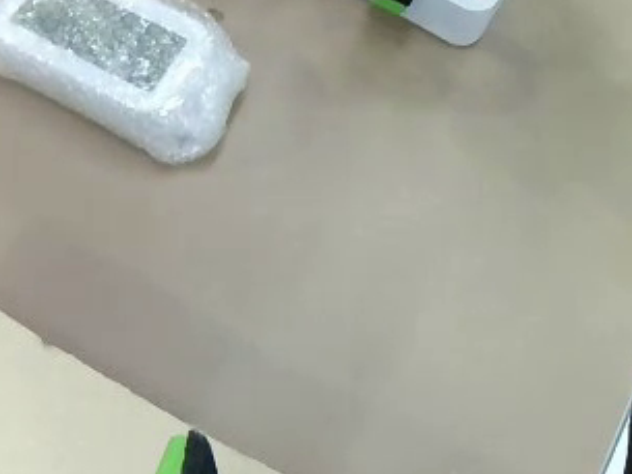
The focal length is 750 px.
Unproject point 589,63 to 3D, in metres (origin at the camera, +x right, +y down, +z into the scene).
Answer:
(0.194, -0.125, 0.501)

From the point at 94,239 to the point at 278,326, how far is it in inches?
4.87

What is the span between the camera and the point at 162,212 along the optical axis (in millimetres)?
450

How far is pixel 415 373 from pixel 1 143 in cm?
29.8

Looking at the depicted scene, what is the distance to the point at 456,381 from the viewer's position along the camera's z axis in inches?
17.05

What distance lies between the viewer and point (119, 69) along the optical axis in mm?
420

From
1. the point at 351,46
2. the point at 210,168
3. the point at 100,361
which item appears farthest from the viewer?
the point at 351,46

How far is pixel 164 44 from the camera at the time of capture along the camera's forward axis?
426 mm

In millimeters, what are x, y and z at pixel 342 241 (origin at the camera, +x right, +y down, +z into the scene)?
(16, 3, 453)

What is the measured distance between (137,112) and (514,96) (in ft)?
0.816

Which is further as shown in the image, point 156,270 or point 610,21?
point 610,21

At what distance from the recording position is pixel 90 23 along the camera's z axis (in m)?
0.427

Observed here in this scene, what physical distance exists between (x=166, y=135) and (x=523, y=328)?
243 millimetres

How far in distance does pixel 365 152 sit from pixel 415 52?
0.271ft

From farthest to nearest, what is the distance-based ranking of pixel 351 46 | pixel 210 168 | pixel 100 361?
pixel 351 46, pixel 210 168, pixel 100 361

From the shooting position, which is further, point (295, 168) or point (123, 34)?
point (295, 168)

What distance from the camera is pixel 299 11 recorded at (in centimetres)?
49.6

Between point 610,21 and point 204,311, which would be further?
point 610,21

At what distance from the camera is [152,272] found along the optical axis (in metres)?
0.440

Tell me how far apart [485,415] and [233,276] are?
6.73 inches

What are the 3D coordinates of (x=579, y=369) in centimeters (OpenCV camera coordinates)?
(16.2, 8.3, 43.9)

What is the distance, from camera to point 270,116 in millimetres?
473

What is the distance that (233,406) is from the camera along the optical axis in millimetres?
421
